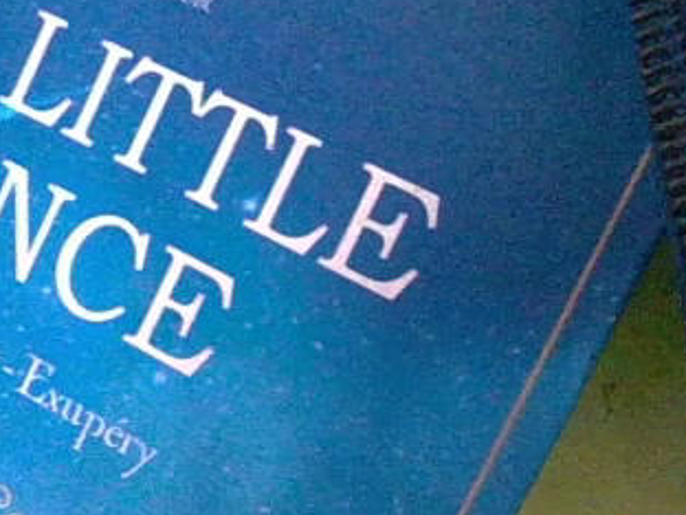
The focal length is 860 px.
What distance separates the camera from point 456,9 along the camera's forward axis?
9.9cm

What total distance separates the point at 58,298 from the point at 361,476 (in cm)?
4.4

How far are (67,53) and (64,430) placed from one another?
0.048 m

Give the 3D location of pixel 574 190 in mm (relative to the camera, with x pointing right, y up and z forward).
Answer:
(26, 7, 97)

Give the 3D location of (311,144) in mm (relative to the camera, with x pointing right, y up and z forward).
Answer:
(-4, 13, 102)

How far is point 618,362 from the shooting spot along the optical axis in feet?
0.344

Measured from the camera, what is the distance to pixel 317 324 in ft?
0.332

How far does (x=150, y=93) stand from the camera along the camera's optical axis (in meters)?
0.106

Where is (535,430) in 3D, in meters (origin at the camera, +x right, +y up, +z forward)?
(0.022, -0.020, 0.097)

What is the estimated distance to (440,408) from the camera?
0.324 ft

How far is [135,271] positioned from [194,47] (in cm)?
2.8

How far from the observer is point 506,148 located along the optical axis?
0.322ft

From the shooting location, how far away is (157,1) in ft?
0.347

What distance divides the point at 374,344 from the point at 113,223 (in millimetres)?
36

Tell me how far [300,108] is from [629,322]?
47 mm

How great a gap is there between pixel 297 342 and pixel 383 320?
1.1cm

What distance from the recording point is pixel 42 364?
0.352ft

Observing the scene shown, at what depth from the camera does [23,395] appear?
10.8 centimetres
